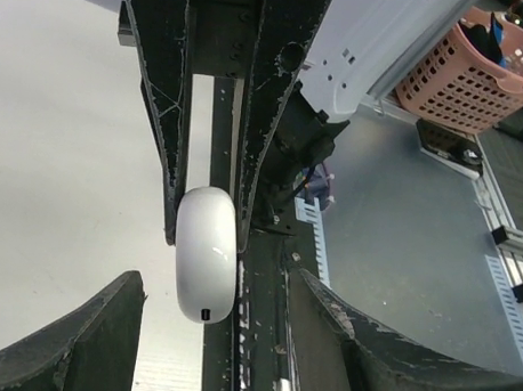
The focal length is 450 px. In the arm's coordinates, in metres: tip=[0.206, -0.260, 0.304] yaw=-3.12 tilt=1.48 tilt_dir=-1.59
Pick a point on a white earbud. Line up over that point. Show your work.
White earbud: pixel (207, 214)
Going straight down, the gripper lands at: (213, 276)
Offset right in the image ≈ -0.006 m
Offset up in the image ≈ 0.016 m
Image right, in the arm's axes = (cos(yaw), sin(yaw)) = (cos(-3.12), sin(-3.12)) = (-1.000, -0.022)
Image up, in the arm's axes = (-sin(yaw), cos(yaw)) = (0.022, -1.000)
Move = offset right × image right + offset up × image up = -0.006 × (-1.000, -0.022) + 0.016 × (0.022, -1.000) = (0.006, -0.016) m
New position = tip + move = (0.206, -0.260) + (0.006, -0.016) = (0.212, -0.276) m
Distance to move = √(0.006² + (-0.016)²) = 0.017 m
Lined up before the move (within 0.02 m)? 0.017 < 0.02, so yes
